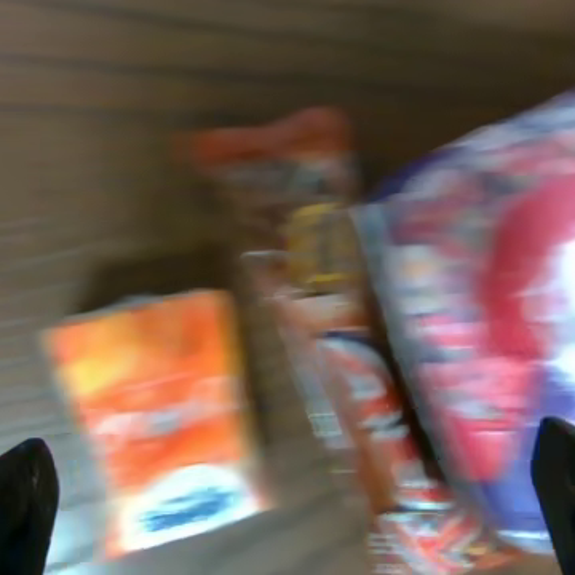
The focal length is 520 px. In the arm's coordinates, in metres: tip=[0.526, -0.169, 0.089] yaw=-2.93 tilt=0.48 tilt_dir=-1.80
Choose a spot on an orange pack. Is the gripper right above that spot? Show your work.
Orange pack: at (147, 361)
Going straight down, the gripper lands at: (238, 409)
Gap right in the picture ≈ -0.026 m
Gap up in the picture ≈ 0.014 m
Picture right, in the arm's axes = (cos(yaw), sin(yaw)) = (cos(-2.93), sin(-2.93)) = (-0.978, -0.210)
Picture up, in the arm's axes = (-sin(yaw), cos(yaw)) = (0.210, -0.978)
Move = gap right × picture right + gap up × picture up = -0.026 × (-0.978, -0.210) + 0.014 × (0.210, -0.978) = (0.028, -0.008) m
New position = tip + move = (0.526, -0.169) + (0.028, -0.008) = (0.554, -0.177) m
Distance to move = √(0.028² + (-0.008)²) = 0.029 m
Lined up (within 0.02 m)? 0.029 ≥ 0.02, so no
